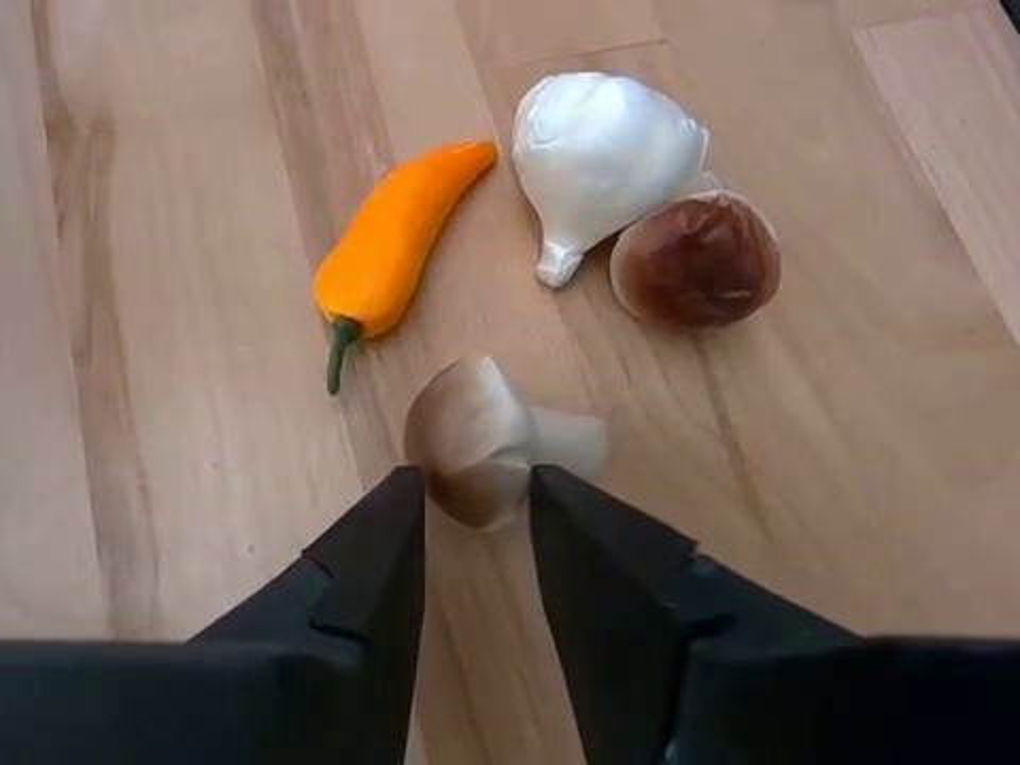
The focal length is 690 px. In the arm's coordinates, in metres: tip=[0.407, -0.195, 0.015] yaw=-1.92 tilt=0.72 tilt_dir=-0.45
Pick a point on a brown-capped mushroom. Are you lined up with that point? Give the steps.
Brown-capped mushroom: pixel (695, 258)
Where the gripper would land if lowered vertically: (477, 510)
Error right in the image ≈ 0.039 m
Error up in the image ≈ 0.043 m
Image right, in the arm's axes = (cos(yaw), sin(yaw)) = (cos(-1.92), sin(-1.92)) = (-0.342, -0.940)
Image up, in the arm's axes = (-sin(yaw), cos(yaw)) = (0.940, -0.342)
Move = error right · image right + error up · image up = 0.039 · (-0.342, -0.940) + 0.043 · (0.940, -0.342) = (0.027, -0.051) m
Goal = tip + move = (0.407, -0.195) + (0.027, -0.051) = (0.434, -0.246) m
Distance to move = √(0.027² + (-0.051)²) = 0.058 m
Lined up (within 0.02 m)? 0.058 ≥ 0.02, so no
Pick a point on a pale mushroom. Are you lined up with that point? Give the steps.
Pale mushroom: pixel (477, 438)
Where the gripper would land if lowered vertically: (477, 510)
Error right in the image ≈ 0.000 m
Error up in the image ≈ 0.011 m
Image right, in the arm's axes = (cos(yaw), sin(yaw)) = (cos(-1.92), sin(-1.92)) = (-0.342, -0.940)
Image up, in the arm's axes = (-sin(yaw), cos(yaw)) = (0.940, -0.342)
Move = error right · image right + error up · image up = 0.000 · (-0.342, -0.940) + 0.011 · (0.940, -0.342) = (0.010, -0.004) m
Goal = tip + move = (0.407, -0.195) + (0.010, -0.004) = (0.417, -0.199) m
Distance to move = √(0.010² + (-0.004)²) = 0.011 m
Lined up (within 0.02 m)? 0.011 < 0.02, so yes
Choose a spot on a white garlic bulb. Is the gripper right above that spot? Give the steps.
White garlic bulb: pixel (600, 145)
Where the gripper would land if lowered vertically: (477, 510)
Error right in the image ≈ 0.020 m
Error up in the image ≈ 0.058 m
Image right, in the arm's axes = (cos(yaw), sin(yaw)) = (cos(-1.92), sin(-1.92)) = (-0.342, -0.940)
Image up, in the arm's axes = (-sin(yaw), cos(yaw)) = (0.940, -0.342)
Move = error right · image right + error up · image up = 0.020 · (-0.342, -0.940) + 0.058 · (0.940, -0.342) = (0.048, -0.039) m
Goal = tip + move = (0.407, -0.195) + (0.048, -0.039) = (0.455, -0.234) m
Distance to move = √(0.048² + (-0.039)²) = 0.062 m
Lined up (within 0.02 m)? 0.062 ≥ 0.02, so no
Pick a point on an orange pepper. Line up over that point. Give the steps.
Orange pepper: pixel (392, 224)
Where the gripper would land if lowered vertically: (477, 510)
Error right in the image ≈ -0.014 m
Error up in the image ≈ 0.053 m
Image right, in the arm's axes = (cos(yaw), sin(yaw)) = (cos(-1.92), sin(-1.92)) = (-0.342, -0.940)
Image up, in the arm's axes = (-sin(yaw), cos(yaw)) = (0.940, -0.342)
Move = error right · image right + error up · image up = -0.014 · (-0.342, -0.940) + 0.053 · (0.940, -0.342) = (0.055, -0.005) m
Goal = tip + move = (0.407, -0.195) + (0.055, -0.005) = (0.462, -0.200) m
Distance to move = √(0.055² + (-0.005)²) = 0.055 m
Lined up already (within 0.02 m)? 0.055 ≥ 0.02, so no
